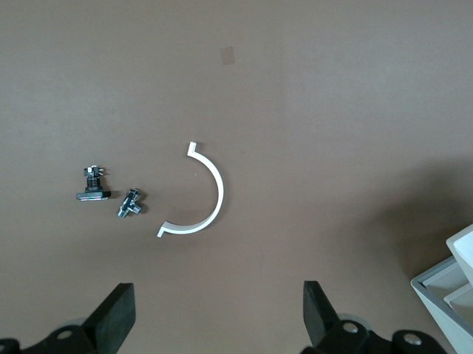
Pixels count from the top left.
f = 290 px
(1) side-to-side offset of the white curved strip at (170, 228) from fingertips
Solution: 12.2 cm left
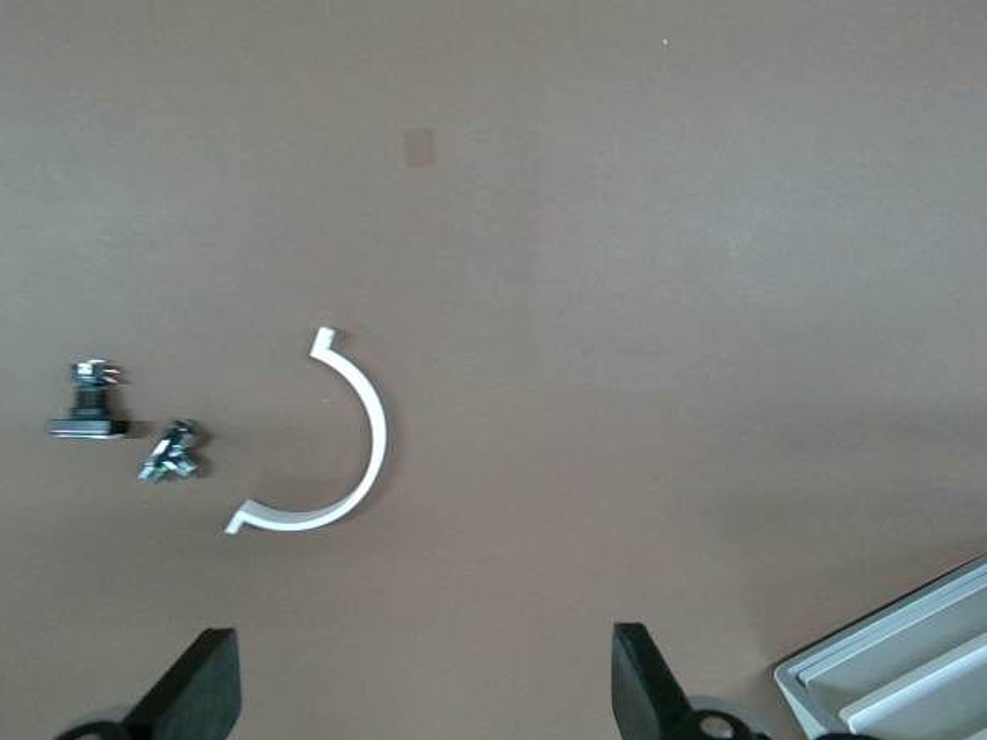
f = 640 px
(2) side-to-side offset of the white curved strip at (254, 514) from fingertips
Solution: 17.3 cm left
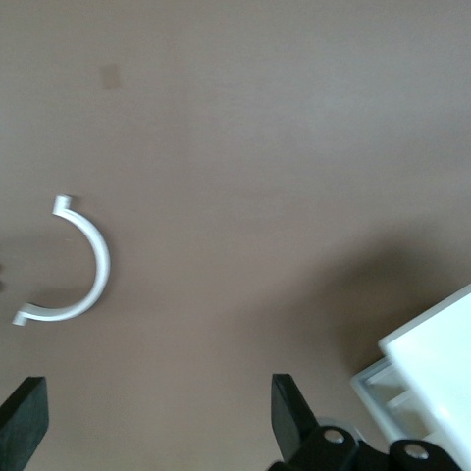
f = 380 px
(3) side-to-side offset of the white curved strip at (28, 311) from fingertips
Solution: 21.1 cm left
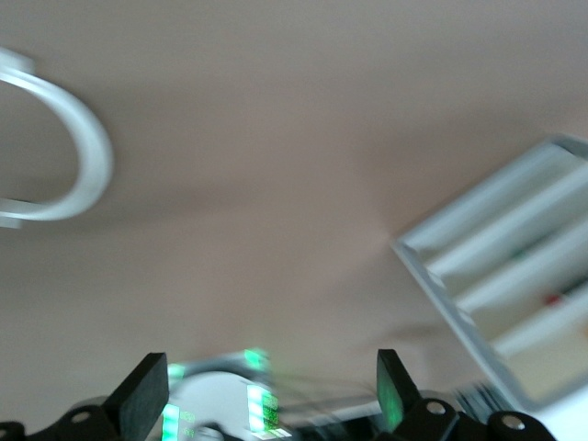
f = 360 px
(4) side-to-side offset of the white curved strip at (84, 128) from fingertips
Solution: 22.3 cm left
